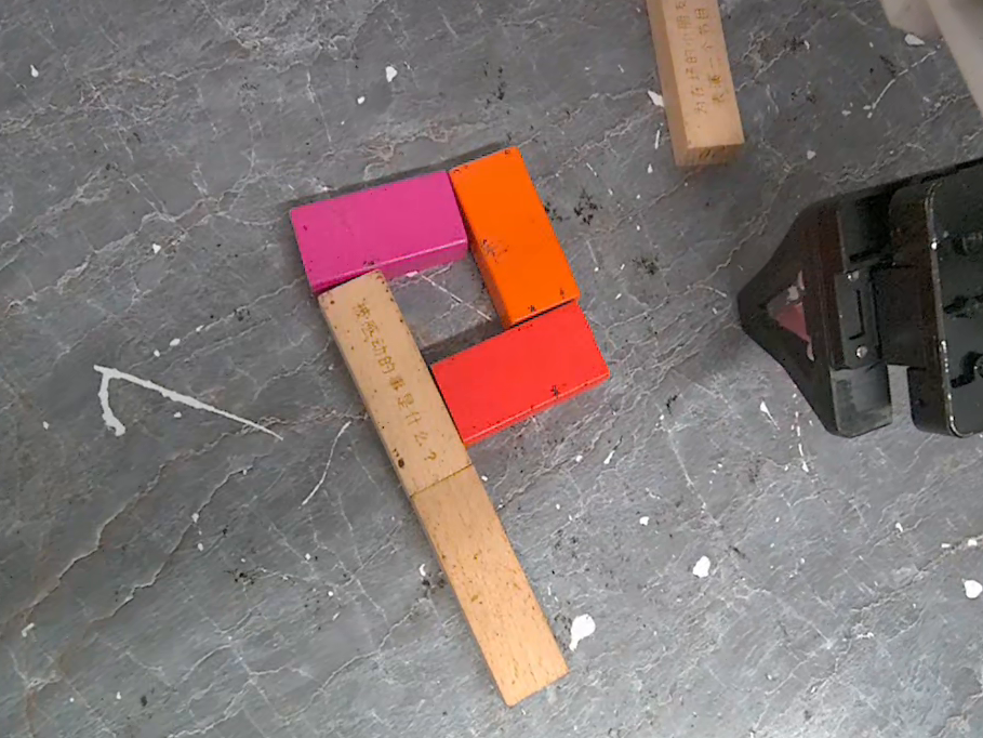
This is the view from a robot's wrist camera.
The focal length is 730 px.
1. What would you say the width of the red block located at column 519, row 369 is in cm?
3.0
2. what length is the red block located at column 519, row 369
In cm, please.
5.9
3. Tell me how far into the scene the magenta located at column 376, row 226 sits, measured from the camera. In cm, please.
26.4
